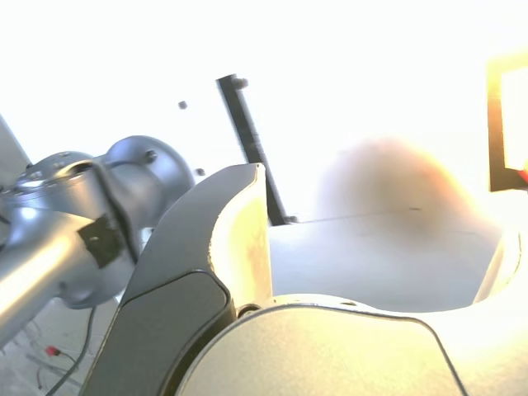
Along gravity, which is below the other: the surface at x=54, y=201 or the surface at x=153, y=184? The surface at x=153, y=184.
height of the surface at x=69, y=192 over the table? About 10.7 centimetres.
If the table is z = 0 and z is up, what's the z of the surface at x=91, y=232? About 11.0 centimetres.
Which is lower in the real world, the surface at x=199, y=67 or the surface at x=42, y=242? The surface at x=199, y=67.
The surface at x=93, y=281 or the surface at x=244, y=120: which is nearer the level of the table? The surface at x=244, y=120.
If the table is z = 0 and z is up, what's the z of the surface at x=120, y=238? About 9.1 centimetres.
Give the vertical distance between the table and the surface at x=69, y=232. About 12.3 centimetres.
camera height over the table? About 26.9 centimetres.
